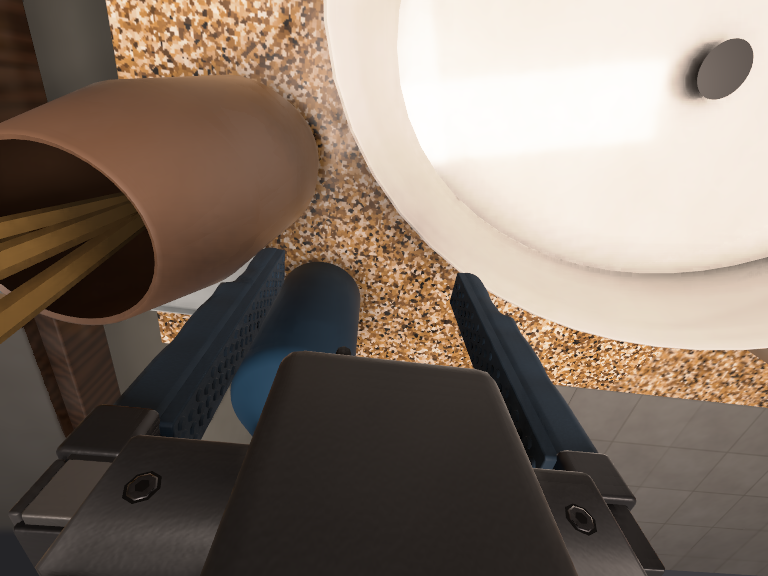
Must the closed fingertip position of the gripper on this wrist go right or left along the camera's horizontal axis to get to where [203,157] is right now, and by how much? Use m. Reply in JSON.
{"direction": "left", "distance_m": 0.066}

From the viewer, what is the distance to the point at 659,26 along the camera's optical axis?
0.886 feet

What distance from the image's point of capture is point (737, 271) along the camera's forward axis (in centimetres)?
35.5

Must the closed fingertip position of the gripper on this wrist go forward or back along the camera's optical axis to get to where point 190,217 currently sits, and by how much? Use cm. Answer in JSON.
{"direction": "back", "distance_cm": 3.8}

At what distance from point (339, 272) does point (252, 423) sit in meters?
0.17

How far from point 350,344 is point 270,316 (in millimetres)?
66

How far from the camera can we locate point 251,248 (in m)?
0.18

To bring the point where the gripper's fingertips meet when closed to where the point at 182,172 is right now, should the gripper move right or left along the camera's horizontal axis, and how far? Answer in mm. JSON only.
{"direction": "left", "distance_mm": 68}

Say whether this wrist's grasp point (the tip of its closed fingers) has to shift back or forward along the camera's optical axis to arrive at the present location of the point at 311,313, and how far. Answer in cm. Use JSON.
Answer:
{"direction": "forward", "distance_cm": 9.9}

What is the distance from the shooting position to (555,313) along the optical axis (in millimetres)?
289

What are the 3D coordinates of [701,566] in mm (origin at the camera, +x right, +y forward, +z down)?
(2130, 2362, 1868)

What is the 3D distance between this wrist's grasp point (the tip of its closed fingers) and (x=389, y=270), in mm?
199

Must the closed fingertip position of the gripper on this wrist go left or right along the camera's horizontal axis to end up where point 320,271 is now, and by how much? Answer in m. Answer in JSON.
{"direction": "left", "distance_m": 0.054}

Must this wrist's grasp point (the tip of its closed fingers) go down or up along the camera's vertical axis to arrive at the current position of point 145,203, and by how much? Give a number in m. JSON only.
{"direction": "up", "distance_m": 0.022}

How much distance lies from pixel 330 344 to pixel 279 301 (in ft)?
0.24

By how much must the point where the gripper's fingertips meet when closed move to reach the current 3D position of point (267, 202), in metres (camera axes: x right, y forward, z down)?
(-0.054, 0.013, -0.039)

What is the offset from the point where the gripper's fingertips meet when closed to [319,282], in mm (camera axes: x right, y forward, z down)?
(-51, 146, 0)

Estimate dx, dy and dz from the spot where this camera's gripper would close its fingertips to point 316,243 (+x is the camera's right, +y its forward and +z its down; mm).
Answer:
(-61, 183, -39)

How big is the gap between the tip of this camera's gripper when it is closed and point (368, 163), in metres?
0.10

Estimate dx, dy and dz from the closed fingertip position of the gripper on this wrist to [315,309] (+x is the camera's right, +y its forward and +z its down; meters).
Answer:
(-0.047, 0.105, 0.022)
